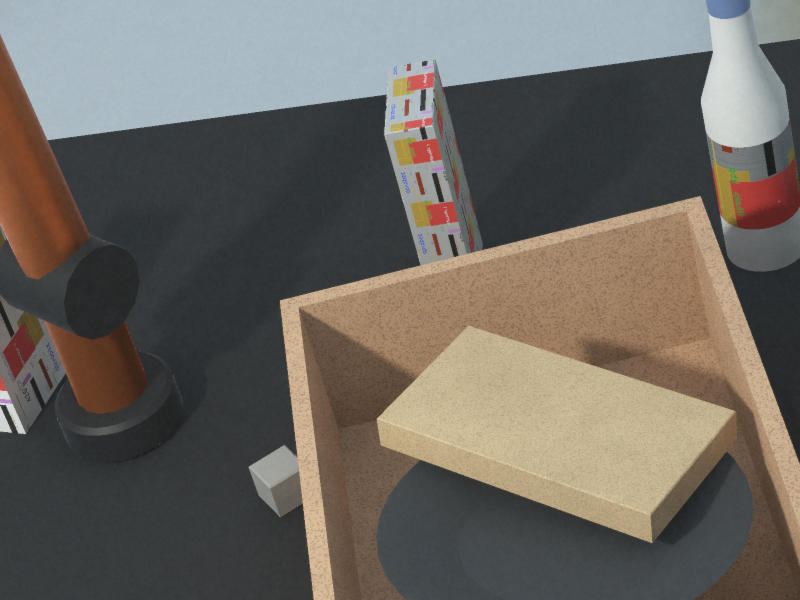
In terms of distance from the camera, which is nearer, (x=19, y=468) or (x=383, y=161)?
(x=19, y=468)

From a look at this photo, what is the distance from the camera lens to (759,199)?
5.459 ft

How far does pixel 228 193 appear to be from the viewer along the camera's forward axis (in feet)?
6.354

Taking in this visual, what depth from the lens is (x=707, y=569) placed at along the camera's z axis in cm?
136.1

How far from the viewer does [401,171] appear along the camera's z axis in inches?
65.32

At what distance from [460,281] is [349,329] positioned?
8.5 centimetres

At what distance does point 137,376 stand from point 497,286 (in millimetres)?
282

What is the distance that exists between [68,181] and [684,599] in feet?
2.794

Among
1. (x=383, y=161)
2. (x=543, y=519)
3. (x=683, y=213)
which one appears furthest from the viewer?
(x=383, y=161)

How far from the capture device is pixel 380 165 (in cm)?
191.9

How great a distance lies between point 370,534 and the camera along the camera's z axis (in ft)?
5.190

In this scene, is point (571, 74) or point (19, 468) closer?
point (19, 468)

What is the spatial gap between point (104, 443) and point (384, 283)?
0.825ft

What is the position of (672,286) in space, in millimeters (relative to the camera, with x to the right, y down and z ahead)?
(191, -9, 1626)

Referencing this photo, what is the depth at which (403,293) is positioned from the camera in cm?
160.3

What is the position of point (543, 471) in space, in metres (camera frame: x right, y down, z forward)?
(0.088, 0.105, 1.419)

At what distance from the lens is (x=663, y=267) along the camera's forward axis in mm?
1615
